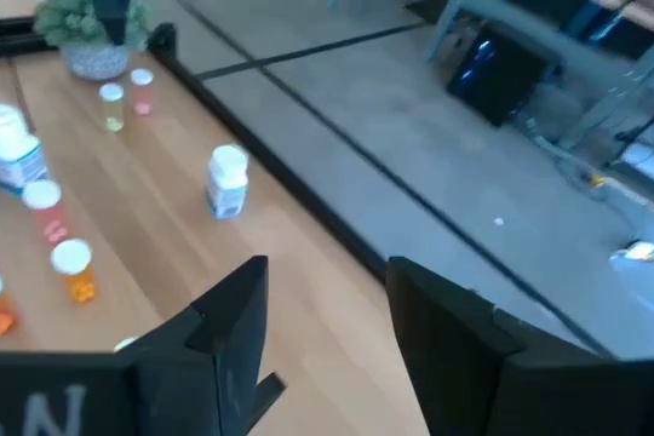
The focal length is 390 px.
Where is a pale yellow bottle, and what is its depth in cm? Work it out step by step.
Position in the image: (112, 91)
Endpoints: (112, 84), (112, 130)
Span in the image = 130 - 84 = 46 px
Real span ≈ 6.4 cm
Depth = focal length × real span / span in the image = 390 × 6.4 / 46 = 54.3 cm
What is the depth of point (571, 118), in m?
3.069
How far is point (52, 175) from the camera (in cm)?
47.1
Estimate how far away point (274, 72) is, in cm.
243.0
